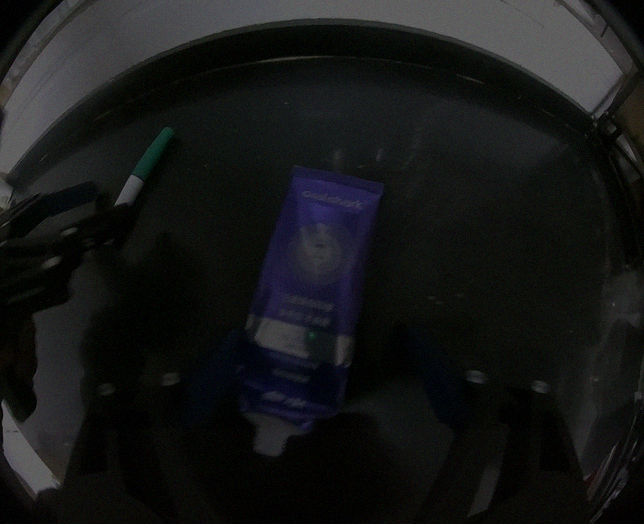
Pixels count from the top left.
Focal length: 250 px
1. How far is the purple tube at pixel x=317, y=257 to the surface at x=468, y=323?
about 92 millimeters
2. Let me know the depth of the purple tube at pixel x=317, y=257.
about 107 millimeters
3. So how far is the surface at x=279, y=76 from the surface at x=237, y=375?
about 223 millimeters
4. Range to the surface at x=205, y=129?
about 151 millimeters
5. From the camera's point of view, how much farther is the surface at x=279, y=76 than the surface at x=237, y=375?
about 67 millimeters
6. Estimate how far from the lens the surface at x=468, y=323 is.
about 119 millimeters
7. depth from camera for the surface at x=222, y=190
about 137 millimeters
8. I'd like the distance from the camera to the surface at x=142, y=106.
about 167 millimeters
